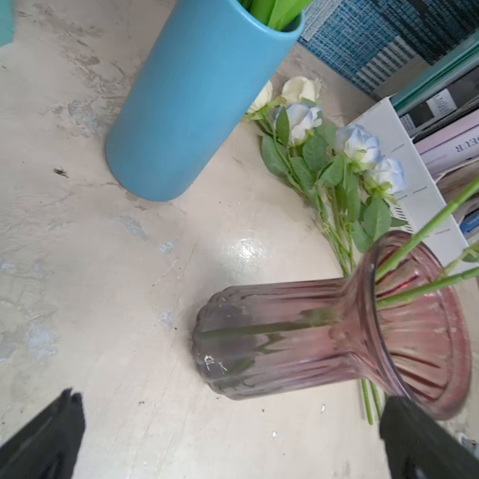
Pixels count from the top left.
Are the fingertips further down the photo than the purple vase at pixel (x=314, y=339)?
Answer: yes
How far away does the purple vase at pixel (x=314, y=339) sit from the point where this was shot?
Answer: about 21.1 centimetres
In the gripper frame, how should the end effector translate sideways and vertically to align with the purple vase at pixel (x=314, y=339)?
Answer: 5.1 centimetres to the right / 6.8 centimetres down
